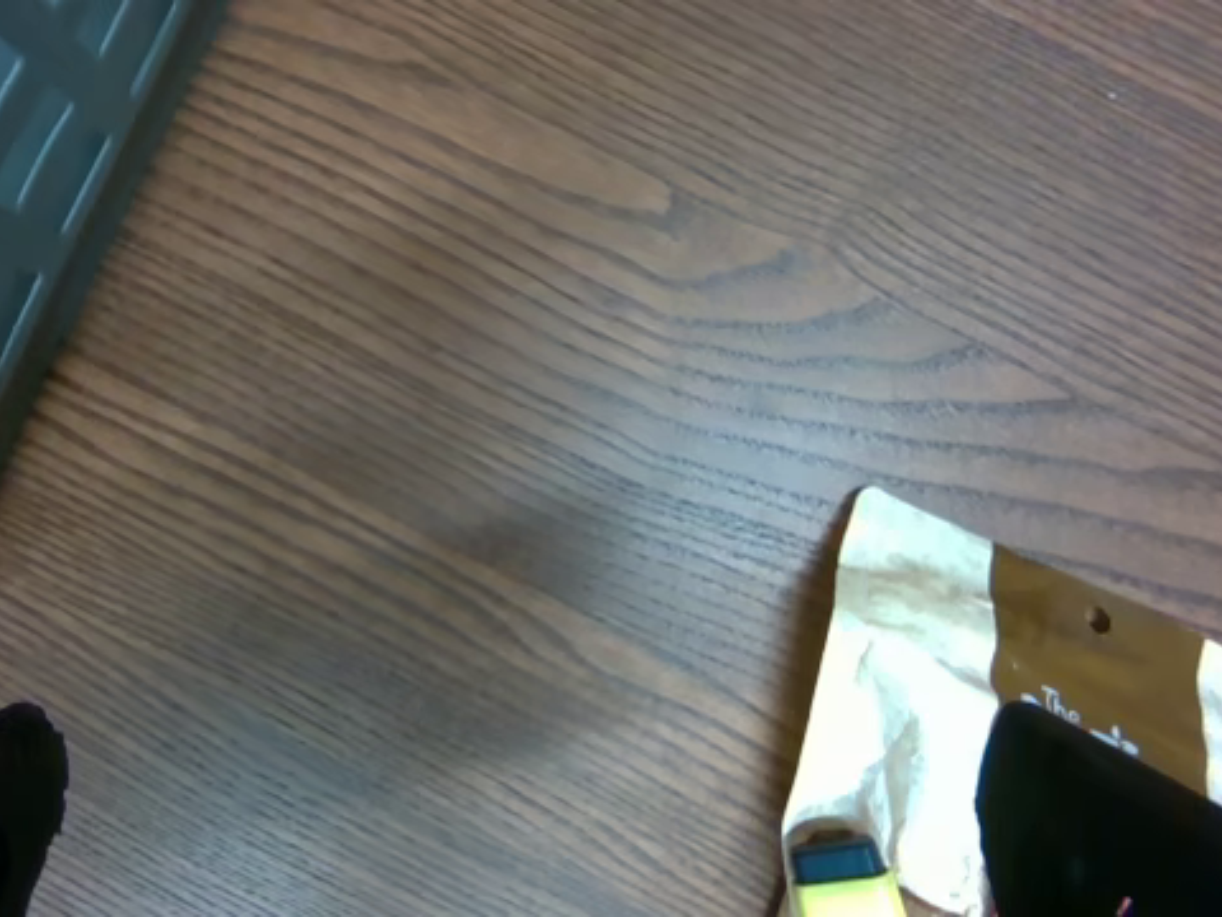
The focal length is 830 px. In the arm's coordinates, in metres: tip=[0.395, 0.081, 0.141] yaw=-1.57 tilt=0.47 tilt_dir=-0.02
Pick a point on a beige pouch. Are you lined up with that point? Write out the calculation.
Beige pouch: at (968, 627)
Where the gripper would land: (498, 584)
Error right in the picture ~ 0.129 m
Error up in the picture ~ -0.009 m
Picture right, in the arm's axes = (cos(yaw), sin(yaw)) = (cos(-1.57), sin(-1.57)) = (0.001, -1.000)
Picture up, in the arm's axes = (-sin(yaw), cos(yaw)) = (1.000, 0.001)
Move = error right * picture right + error up * picture up = 0.129 * (0.001, -1.000) + (-0.009) * (1.000, 0.001) = (-0.009, -0.129) m
Goal = tip + move = (0.395, 0.081) + (-0.009, -0.129) = (0.386, -0.048) m
Length of the move = sqrt((-0.009)**2 + (-0.129)**2) = 0.129 m
Lined up (within 0.02 m)? 0.129 >= 0.02, so no
